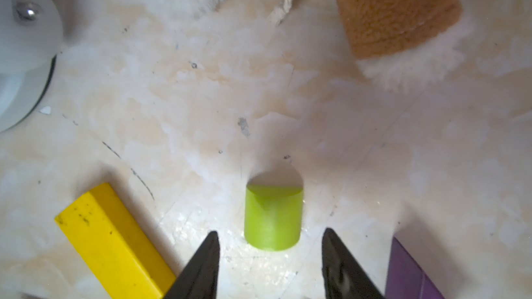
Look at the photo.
If we want the gripper closer to the yellow block seen at (97, 224), do we nudge it right or left?
Answer:
left
If the lime-green cylinder stays put, which way does the yellow block seen at (97, 224) go to reach it, right or left?
Answer:
right
Would the gripper's fingertips be short of the lime-green cylinder after a 4.5 cm push forward? Yes or no?
Answer:
no
